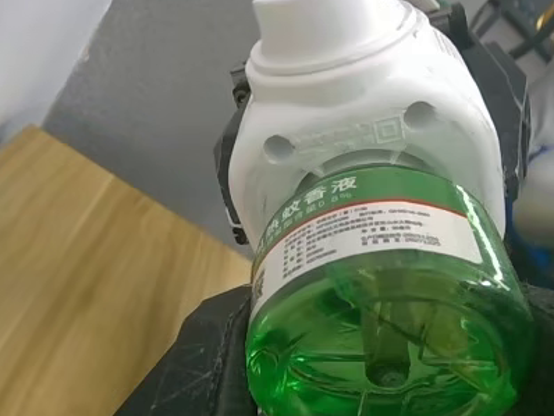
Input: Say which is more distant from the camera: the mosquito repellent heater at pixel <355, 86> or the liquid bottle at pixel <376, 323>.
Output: It's the mosquito repellent heater.
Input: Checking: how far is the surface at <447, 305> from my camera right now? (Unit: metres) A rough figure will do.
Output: Estimated at 0.07 m.
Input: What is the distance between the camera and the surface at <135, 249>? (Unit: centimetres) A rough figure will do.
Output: 47 cm.
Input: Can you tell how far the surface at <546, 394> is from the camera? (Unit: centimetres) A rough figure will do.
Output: Estimated at 7 cm.
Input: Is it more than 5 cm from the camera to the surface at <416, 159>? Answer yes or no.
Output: Yes.
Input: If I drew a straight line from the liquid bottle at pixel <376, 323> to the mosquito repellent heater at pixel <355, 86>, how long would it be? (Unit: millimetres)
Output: Roughly 44 mm.
